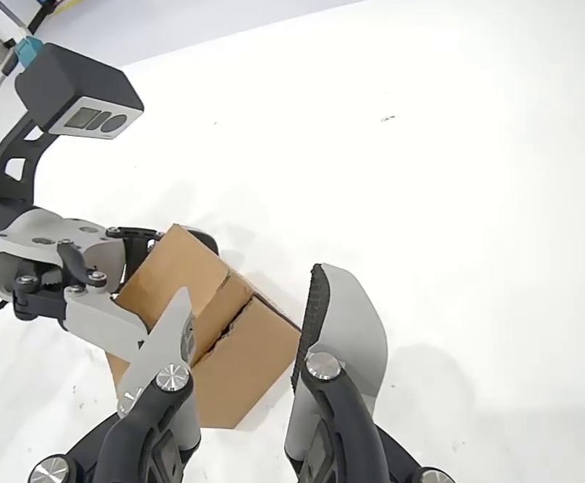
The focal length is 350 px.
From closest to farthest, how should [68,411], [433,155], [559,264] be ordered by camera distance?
1. [559,264]
2. [433,155]
3. [68,411]

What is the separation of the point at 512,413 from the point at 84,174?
0.511 m

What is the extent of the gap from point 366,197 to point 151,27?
251.6 cm

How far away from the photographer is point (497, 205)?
21.3cm

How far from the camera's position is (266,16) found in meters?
1.697

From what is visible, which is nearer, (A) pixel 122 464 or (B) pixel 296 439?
(A) pixel 122 464

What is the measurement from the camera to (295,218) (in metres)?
0.271

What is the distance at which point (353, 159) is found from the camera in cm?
27.3

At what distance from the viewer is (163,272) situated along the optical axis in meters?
0.187

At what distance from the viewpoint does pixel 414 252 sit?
0.219 m

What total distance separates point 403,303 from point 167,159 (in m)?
0.296

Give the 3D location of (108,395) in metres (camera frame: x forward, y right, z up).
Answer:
(0.265, -0.158, -0.130)

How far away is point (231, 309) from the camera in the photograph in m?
0.171

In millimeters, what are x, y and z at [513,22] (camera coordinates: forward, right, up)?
(269, 162, 162)

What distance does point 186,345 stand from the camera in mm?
100

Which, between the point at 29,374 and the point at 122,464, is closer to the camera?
the point at 122,464

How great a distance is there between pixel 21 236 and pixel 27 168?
0.066 meters

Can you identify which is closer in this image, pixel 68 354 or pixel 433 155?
pixel 433 155

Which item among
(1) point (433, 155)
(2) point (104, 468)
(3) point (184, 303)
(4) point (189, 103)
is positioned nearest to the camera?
(2) point (104, 468)

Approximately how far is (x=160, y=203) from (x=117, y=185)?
92mm

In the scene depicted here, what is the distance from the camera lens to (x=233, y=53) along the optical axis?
41.7 centimetres

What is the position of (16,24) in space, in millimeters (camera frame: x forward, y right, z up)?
(3042, -2585, 2062)

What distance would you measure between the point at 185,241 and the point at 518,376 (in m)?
0.186
